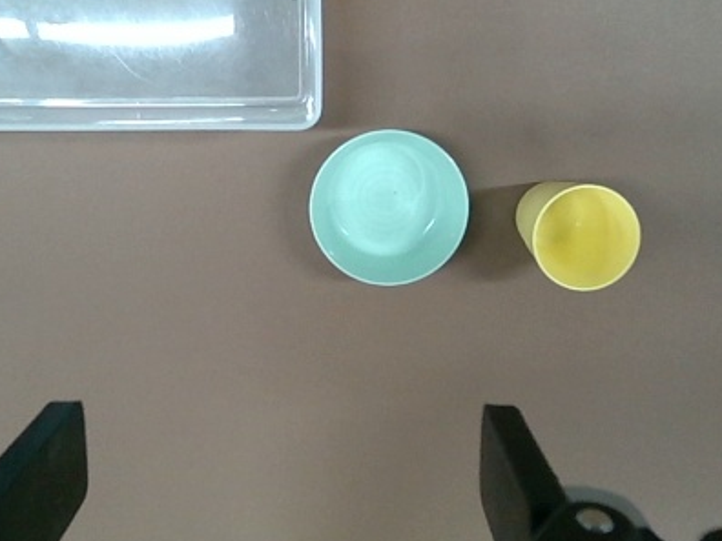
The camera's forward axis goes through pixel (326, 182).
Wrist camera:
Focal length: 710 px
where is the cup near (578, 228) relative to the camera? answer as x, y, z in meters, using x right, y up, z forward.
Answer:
0.200, -0.037, 0.561
